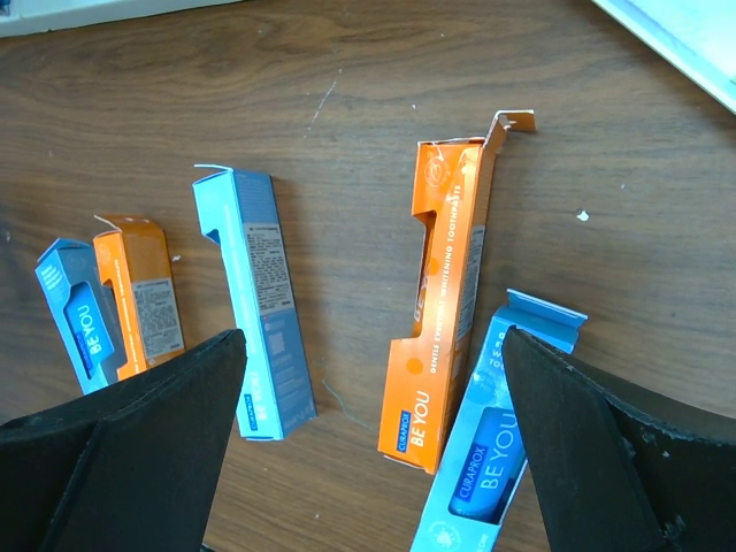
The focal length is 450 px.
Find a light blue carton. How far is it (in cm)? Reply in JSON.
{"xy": [236, 201], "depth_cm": 25.7}
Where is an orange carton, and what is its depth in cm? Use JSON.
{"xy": [426, 374], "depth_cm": 21.7}
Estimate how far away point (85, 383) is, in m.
0.349
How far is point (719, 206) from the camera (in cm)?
18.9
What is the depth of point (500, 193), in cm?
22.8
